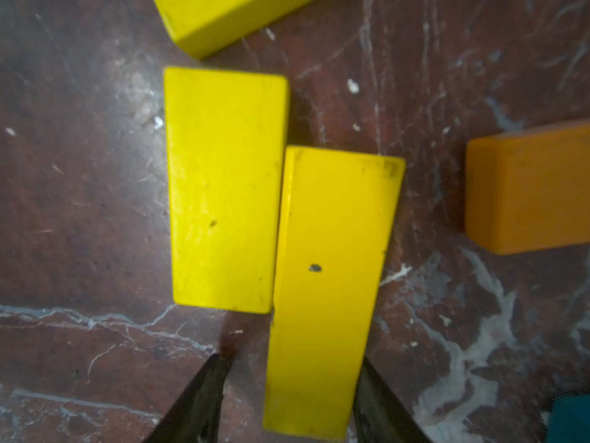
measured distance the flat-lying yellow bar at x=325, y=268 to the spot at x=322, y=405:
2 inches
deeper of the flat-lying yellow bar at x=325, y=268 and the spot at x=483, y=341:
The spot at x=483, y=341
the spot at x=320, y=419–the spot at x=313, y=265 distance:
2 inches
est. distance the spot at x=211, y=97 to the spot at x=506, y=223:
3 inches
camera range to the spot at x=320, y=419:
3 inches
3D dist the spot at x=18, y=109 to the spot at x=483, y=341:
7 inches
